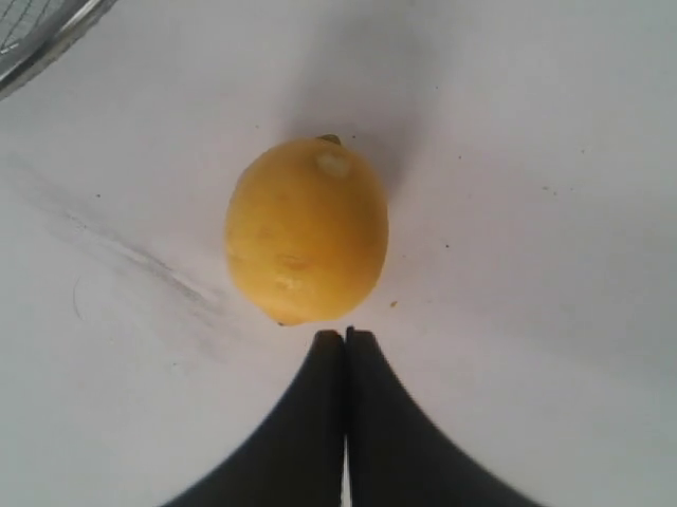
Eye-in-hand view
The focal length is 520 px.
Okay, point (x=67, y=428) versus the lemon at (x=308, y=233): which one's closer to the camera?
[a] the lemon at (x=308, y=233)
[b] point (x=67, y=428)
[a]

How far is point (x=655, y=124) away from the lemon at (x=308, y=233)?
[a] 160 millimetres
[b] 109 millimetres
[a]

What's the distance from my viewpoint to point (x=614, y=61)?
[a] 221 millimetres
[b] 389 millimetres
[a]

